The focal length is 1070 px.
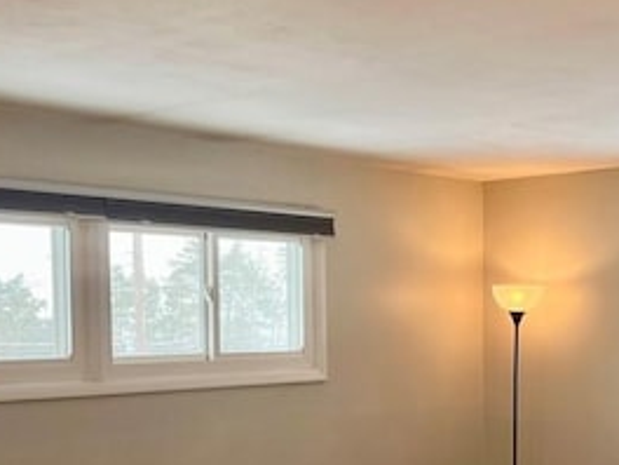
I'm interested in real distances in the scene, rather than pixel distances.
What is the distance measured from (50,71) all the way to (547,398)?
2949mm

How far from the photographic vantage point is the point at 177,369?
4249mm

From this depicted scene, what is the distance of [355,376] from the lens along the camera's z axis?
15.8 feet

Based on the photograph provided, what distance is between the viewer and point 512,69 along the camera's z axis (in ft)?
10.1

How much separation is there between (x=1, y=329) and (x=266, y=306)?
1.17 metres

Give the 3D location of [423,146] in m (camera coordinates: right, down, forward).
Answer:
(0.47, -0.35, 4.49)

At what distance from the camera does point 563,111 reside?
144 inches

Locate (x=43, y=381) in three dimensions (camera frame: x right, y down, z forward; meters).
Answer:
(-0.92, 0.53, 3.86)

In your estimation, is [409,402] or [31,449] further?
[409,402]

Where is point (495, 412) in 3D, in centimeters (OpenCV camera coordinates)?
(95, 92, 539)

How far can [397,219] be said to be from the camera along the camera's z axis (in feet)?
16.7

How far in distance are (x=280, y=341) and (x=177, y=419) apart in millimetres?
646

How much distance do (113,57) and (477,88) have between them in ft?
3.49

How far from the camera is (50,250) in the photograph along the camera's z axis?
13.1 ft

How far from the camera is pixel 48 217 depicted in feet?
12.9

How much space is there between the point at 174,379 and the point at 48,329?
0.53 metres

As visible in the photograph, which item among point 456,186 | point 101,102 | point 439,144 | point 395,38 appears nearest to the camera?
point 395,38

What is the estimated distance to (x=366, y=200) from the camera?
16.3ft

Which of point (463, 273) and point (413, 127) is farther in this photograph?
point (463, 273)

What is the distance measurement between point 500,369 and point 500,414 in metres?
0.23

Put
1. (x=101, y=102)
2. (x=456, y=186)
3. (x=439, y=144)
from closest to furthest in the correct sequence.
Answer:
(x=101, y=102)
(x=439, y=144)
(x=456, y=186)

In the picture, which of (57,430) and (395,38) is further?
(57,430)

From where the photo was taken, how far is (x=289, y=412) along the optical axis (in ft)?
14.9
